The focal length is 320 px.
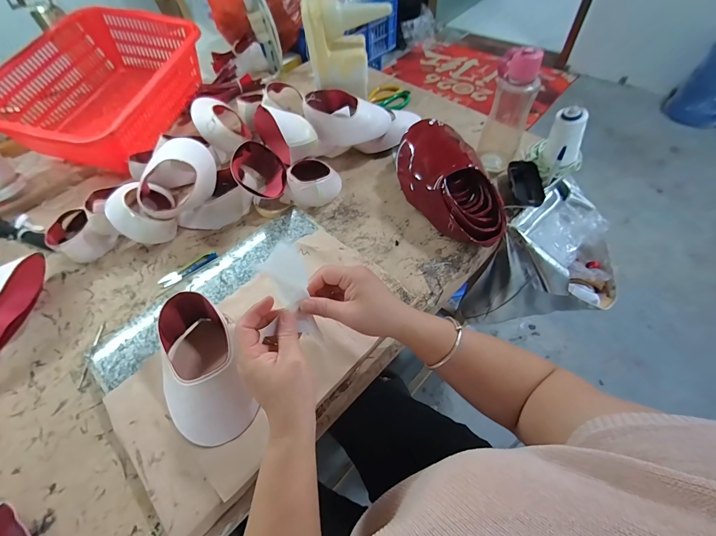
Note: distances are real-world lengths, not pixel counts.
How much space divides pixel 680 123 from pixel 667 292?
1.25m

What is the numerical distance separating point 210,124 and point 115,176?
26.1cm

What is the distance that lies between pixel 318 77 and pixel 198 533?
0.80 metres

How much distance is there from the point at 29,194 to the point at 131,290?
0.37 metres

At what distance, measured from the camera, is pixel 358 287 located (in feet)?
1.09

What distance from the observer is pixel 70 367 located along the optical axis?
46.8 cm

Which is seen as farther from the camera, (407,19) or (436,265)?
(407,19)

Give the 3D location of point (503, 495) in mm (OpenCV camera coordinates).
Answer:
(107, 166, 231)

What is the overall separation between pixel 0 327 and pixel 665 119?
2.83 m

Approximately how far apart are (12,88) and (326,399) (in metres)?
0.91

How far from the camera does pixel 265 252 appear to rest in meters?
0.54

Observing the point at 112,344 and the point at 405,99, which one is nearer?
the point at 112,344

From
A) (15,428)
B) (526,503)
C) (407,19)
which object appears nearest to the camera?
(526,503)

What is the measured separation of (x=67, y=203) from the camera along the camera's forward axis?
653mm

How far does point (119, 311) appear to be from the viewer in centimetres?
51.5

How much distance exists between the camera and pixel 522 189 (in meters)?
0.60

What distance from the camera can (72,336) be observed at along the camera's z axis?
19.53 inches

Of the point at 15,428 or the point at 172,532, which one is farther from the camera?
the point at 15,428

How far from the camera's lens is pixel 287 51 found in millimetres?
896

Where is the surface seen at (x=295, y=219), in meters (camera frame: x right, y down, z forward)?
(-0.113, -0.088, 0.575)

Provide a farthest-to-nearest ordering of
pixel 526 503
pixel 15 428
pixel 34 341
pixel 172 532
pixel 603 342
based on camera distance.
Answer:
pixel 603 342, pixel 34 341, pixel 15 428, pixel 172 532, pixel 526 503

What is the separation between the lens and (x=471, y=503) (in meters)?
0.24

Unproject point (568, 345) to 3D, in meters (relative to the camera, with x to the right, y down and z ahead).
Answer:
(0.736, 0.271, 1.102)
